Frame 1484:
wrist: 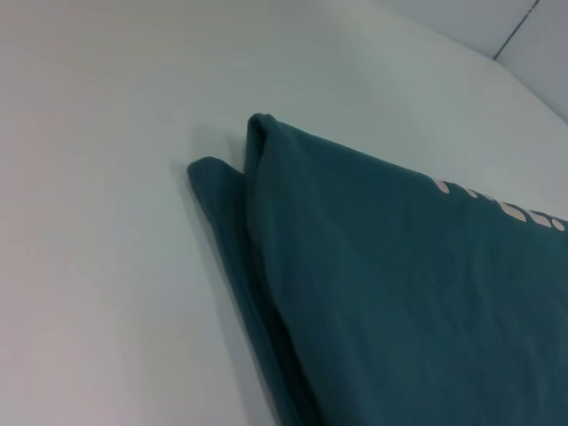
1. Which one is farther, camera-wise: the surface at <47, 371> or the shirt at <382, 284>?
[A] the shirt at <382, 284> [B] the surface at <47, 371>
A
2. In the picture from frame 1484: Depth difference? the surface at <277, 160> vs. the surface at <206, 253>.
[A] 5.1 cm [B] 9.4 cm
B
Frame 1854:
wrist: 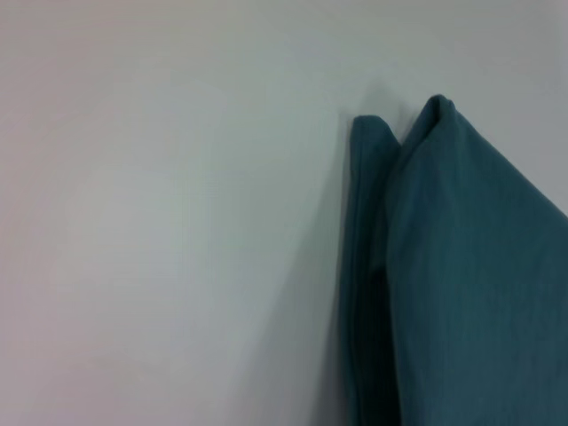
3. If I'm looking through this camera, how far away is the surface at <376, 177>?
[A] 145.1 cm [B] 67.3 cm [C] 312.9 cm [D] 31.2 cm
D
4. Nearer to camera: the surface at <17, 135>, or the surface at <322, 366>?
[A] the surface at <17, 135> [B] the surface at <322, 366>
A
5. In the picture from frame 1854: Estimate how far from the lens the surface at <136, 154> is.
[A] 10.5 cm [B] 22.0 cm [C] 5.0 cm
B
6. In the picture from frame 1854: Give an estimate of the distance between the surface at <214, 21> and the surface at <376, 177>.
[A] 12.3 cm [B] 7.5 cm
A
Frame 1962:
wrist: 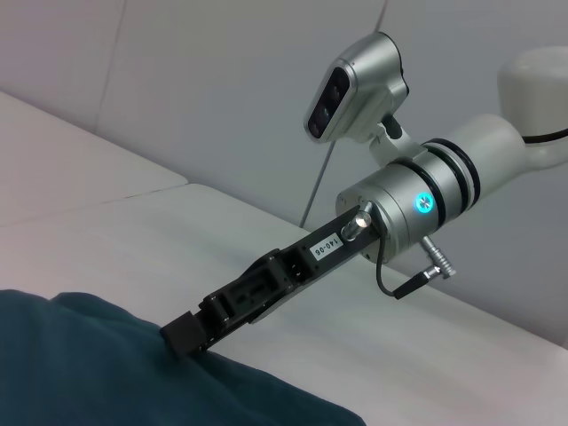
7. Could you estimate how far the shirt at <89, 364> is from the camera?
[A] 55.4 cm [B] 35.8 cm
B
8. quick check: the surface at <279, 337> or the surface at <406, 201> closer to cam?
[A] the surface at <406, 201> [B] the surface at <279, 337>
A
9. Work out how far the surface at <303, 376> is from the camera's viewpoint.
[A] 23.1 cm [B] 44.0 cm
B
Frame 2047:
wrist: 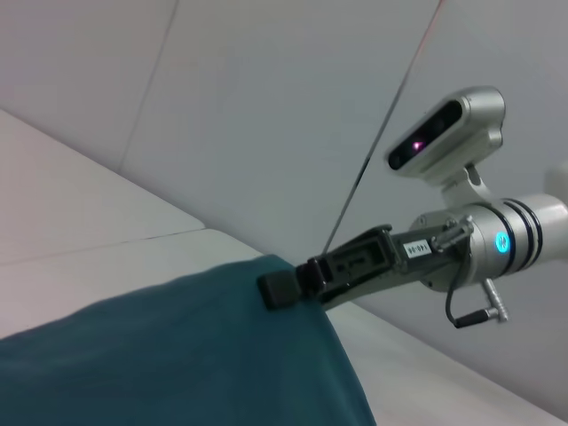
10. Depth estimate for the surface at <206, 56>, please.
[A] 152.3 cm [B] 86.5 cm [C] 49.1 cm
B
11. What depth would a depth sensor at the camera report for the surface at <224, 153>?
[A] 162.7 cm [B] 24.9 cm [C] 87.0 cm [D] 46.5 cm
C
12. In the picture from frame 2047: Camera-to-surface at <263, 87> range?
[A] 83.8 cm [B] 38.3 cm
A
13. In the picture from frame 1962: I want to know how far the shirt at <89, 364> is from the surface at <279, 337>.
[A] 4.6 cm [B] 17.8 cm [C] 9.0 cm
B
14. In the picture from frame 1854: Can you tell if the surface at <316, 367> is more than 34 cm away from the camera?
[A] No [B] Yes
A
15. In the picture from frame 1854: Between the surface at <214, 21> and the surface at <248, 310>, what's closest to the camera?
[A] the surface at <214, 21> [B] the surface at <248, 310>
B
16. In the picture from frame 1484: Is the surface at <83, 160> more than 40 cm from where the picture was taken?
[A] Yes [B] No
B
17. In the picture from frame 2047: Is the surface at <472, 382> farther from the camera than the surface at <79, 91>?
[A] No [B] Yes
A
